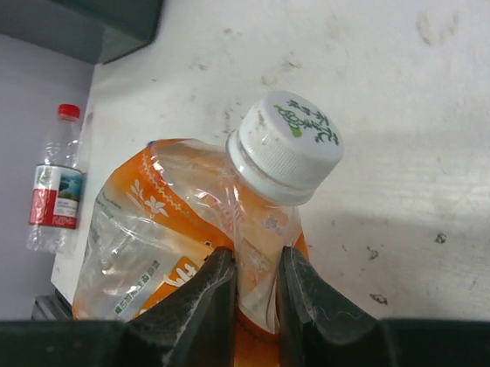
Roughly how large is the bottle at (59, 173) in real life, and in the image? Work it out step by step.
Real size ≈ 22.8 cm
Endpoints: (50, 251), (68, 104)
Size in pixels = √((68 − 50)² + (251 − 104)²) = 148 px
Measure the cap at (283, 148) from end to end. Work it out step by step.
Real size ≈ 3.1 cm
Endpoints: (252, 188), (316, 107)
Size in pixels = √((316 − 252)² + (188 − 107)²) = 103 px
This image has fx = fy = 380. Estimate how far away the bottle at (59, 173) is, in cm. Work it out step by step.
Depth = focal length × real size ÷ size in pixels = 380 × 22.8 ÷ 148 = 58.5 cm
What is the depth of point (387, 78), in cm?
21.6
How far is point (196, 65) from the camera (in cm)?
38.0
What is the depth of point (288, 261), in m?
0.122
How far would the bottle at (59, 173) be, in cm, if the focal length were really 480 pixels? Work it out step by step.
Depth = focal length × real size ÷ size in pixels = 480 × 22.8 ÷ 148 = 73.9 cm
